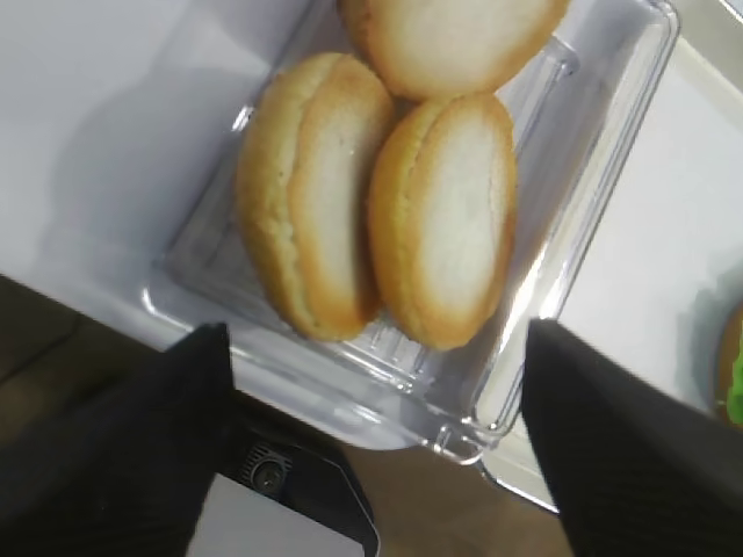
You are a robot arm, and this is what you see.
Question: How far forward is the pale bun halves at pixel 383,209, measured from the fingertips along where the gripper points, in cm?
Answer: 6.8 centimeters ahead.

